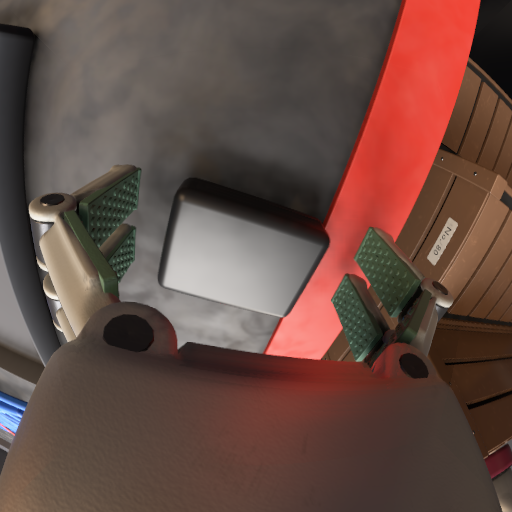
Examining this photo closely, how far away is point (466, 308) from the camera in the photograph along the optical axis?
346 millimetres

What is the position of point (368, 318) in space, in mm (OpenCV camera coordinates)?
(52, 29, 112)

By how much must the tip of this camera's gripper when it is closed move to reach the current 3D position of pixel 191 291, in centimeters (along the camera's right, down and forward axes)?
(-3.1, 2.6, 0.9)

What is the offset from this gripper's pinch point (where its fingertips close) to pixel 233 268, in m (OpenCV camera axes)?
(-0.008, 0.013, 0.002)

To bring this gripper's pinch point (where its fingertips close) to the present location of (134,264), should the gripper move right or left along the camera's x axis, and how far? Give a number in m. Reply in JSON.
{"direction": "left", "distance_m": 0.076}

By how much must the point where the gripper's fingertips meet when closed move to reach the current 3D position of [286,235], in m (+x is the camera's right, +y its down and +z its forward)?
(0.018, -0.003, -0.006)

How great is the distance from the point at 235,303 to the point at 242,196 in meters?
0.058

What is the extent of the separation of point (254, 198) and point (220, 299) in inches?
2.23

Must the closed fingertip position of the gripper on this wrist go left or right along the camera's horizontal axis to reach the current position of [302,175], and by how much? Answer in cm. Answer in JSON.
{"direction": "right", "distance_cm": 2.8}

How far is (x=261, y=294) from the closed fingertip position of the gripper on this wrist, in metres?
0.031

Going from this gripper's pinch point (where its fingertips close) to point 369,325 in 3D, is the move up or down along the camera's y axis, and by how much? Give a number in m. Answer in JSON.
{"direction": "down", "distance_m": 0.038}

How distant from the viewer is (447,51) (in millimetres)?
87

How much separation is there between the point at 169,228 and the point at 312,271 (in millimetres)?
75

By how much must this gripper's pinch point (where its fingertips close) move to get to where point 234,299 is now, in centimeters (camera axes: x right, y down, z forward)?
(-0.8, 3.0, 1.3)

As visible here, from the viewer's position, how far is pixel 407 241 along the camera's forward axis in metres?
0.395

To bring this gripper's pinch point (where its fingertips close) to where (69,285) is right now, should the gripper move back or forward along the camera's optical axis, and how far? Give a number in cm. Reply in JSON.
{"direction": "back", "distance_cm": 8.2}

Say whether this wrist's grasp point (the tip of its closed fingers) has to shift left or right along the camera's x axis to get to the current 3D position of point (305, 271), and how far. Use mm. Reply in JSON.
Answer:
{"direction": "right", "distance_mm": 29}

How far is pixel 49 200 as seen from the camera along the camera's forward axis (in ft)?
0.199

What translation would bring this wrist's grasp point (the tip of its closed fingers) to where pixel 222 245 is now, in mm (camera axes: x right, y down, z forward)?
(-12, 2, -5)

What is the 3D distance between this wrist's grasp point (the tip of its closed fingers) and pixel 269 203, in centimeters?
2.3
